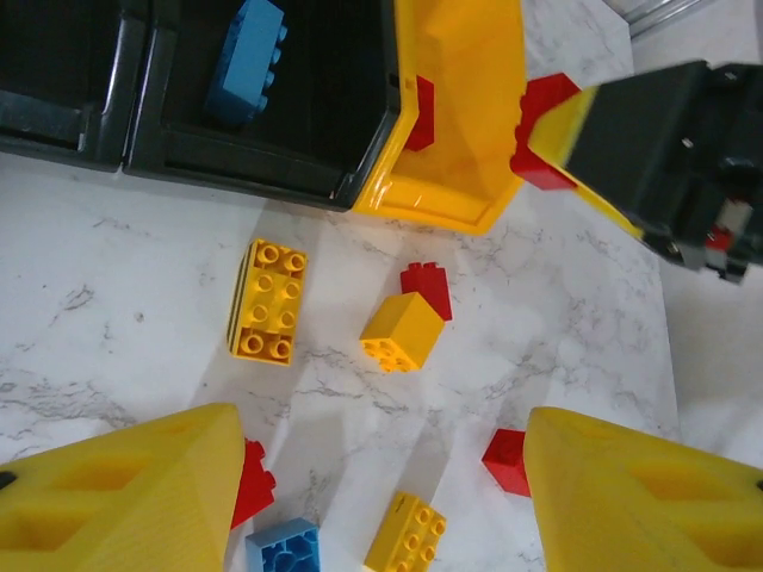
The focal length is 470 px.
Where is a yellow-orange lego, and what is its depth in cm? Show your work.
Pixel: (271, 273)
Edges: (257, 361), (275, 244)
Apparent size = √((275 − 257)² + (361 − 244)²) = 118 px
Physical size ≈ 6.2 cm
Depth = focal length × physical size ÷ apparent size = 470 × 6.2 ÷ 118 = 24.7 cm
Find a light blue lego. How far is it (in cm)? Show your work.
Pixel: (284, 547)
Edges: (246, 545), (317, 545)
Apparent size = 317 − 246 = 71 px
Physical size ≈ 3.6 cm
Depth = focal length × physical size ÷ apparent size = 470 × 3.6 ÷ 71 = 23.8 cm
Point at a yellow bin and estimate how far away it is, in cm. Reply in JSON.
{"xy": [465, 47], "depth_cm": 35.9}
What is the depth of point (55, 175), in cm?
21.1
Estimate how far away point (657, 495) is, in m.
0.071
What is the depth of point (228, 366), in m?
0.248
